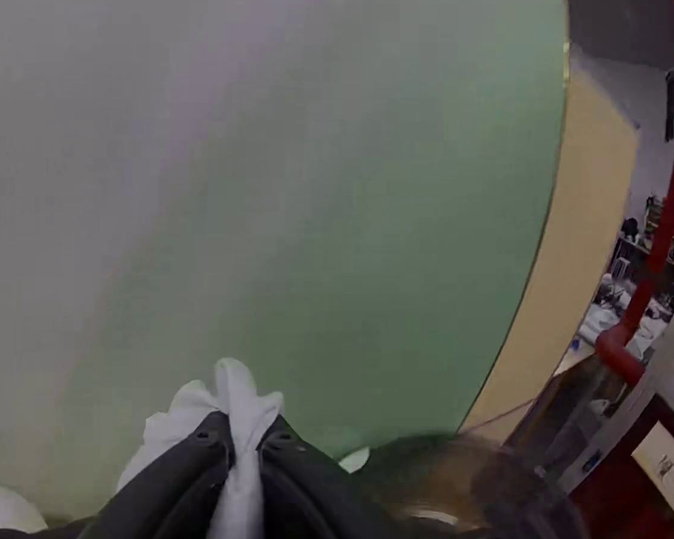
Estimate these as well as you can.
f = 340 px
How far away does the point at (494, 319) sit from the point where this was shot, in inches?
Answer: The point at (494, 319) sits about 15.4 in away.
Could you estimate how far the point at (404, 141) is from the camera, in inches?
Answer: Depth: 9.8 in.
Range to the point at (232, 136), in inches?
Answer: About 7.7 in from the camera.
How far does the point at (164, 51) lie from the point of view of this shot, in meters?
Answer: Its depth is about 0.157 m.
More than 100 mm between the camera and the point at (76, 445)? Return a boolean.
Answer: True
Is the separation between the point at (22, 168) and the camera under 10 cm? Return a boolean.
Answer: False
